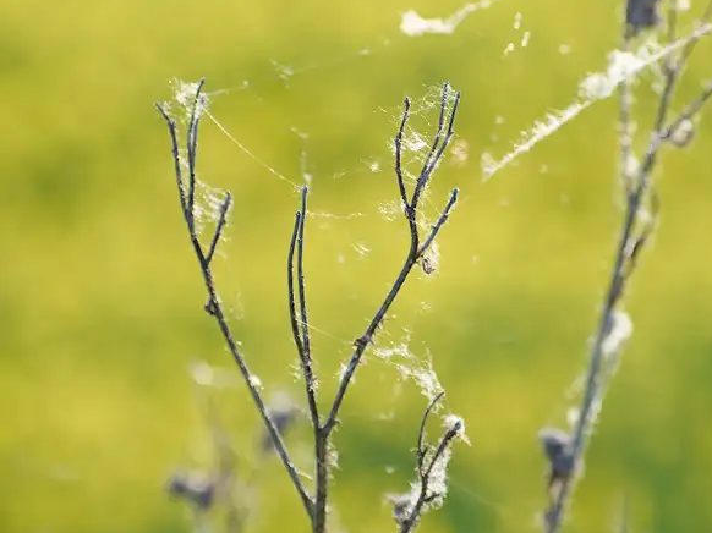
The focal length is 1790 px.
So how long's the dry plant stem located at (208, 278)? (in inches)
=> 2.6 in.
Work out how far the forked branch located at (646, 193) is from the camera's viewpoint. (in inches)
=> 13.0 in.
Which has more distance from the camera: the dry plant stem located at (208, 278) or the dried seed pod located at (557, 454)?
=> The dried seed pod.
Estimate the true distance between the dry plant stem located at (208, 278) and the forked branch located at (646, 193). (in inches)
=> 3.7 in.
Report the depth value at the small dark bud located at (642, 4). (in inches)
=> 13.1 in.
